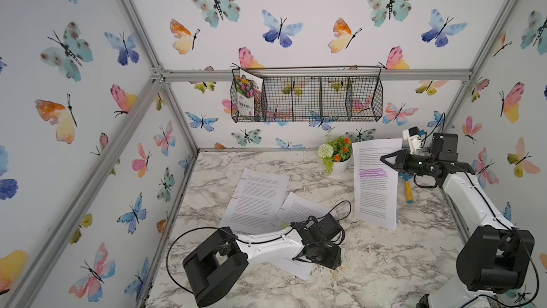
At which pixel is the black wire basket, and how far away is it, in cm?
(333, 93), 98.7 cm
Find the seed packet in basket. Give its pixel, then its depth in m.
(247, 86), 0.901 m
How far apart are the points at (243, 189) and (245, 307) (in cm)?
47.1
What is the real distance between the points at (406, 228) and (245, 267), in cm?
72.2
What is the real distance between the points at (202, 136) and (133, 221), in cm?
50.2
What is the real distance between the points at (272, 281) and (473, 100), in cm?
101.8
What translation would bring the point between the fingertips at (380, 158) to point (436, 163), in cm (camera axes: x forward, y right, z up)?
-19.5, 8.5, -2.5
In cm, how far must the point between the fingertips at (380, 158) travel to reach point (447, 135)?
22.3
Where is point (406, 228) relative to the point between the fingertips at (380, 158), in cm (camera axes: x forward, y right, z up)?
12.3, 14.0, -26.5
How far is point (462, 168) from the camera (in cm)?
62.1
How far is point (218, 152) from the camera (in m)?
1.249
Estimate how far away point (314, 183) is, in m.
1.107
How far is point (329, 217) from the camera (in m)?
0.689
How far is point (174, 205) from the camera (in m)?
1.089
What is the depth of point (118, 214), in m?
0.802
